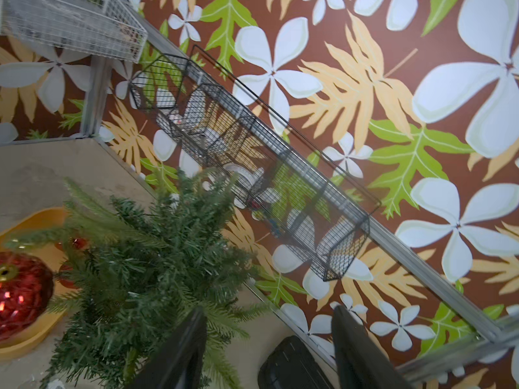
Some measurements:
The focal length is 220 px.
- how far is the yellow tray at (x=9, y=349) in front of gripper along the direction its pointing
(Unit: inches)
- Roughly 4.5 in
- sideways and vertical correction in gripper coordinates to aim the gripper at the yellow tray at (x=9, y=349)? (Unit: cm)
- 36.0 cm left / 22.6 cm down
